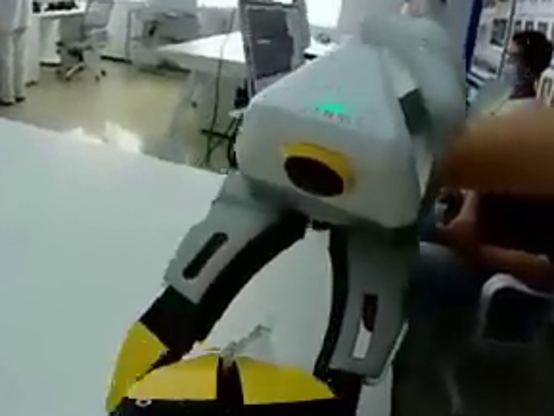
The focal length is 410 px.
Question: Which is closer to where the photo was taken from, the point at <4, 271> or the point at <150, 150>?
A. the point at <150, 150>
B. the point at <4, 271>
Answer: B.

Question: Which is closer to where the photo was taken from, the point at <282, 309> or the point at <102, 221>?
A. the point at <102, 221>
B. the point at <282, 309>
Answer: B.

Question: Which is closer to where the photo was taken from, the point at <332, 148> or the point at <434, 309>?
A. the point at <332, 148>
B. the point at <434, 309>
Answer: A.

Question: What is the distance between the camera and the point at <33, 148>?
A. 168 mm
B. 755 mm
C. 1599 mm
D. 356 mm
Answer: B.

